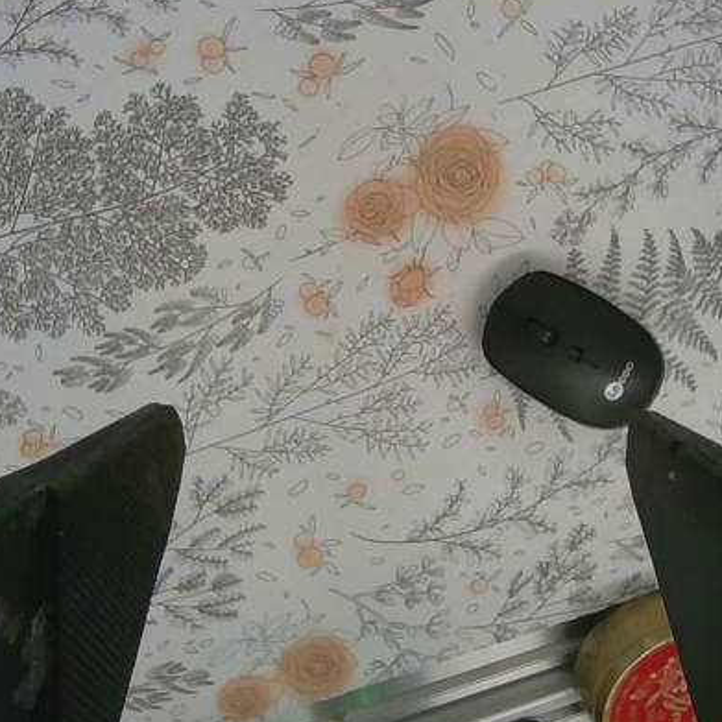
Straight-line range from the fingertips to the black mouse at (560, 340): 0.203 meters.
